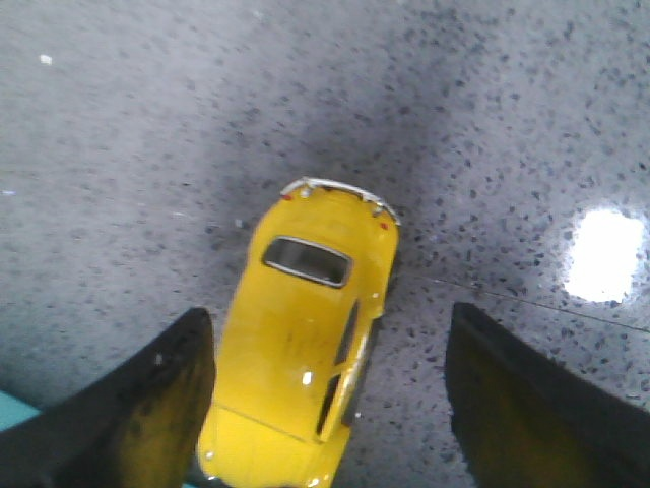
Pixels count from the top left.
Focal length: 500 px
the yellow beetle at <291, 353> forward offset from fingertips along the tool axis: 0.8 in
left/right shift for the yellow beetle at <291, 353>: 0.3 in left
